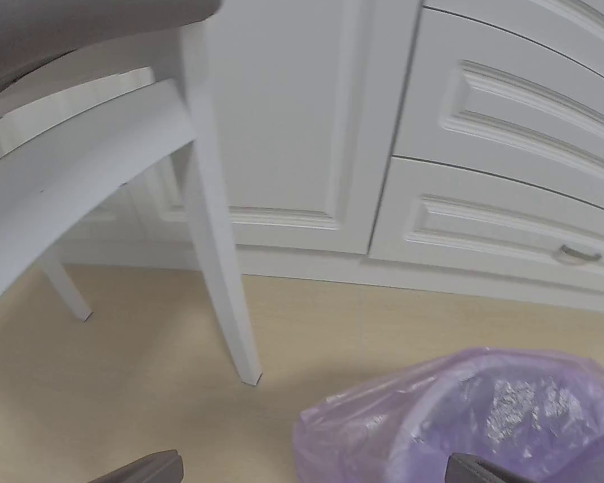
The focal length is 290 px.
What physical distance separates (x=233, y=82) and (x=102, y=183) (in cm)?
28.6

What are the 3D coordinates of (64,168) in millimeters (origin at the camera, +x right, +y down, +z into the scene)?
(-93, -34, 99)

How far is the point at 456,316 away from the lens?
0.499m

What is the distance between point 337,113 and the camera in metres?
0.358

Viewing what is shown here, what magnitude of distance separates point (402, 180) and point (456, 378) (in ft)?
0.974

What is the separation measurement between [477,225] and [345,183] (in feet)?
0.726

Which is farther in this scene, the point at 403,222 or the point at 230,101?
the point at 403,222

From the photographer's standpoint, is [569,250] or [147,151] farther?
[569,250]

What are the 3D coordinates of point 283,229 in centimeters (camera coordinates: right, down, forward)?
(-3.0, -2.0, 47.7)

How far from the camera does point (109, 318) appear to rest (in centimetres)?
48.1

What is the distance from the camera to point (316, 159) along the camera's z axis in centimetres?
40.0

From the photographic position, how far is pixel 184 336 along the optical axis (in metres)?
0.458

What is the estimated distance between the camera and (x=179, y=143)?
0.537 feet

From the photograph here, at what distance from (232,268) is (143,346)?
309 mm

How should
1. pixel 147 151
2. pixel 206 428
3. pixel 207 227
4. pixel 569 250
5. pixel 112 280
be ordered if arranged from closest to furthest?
pixel 147 151
pixel 207 227
pixel 206 428
pixel 569 250
pixel 112 280

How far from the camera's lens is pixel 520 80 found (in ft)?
0.948

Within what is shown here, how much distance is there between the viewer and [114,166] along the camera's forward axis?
0.121 metres

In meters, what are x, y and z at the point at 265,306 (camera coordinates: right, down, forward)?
(-0.066, 0.113, 0.511)

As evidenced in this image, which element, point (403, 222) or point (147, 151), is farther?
point (403, 222)

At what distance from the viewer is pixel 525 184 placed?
0.371 meters

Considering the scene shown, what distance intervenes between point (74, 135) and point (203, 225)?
12.4 cm

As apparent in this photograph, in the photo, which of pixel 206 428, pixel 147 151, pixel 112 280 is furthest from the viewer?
pixel 112 280

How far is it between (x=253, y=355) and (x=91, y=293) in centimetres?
41.5
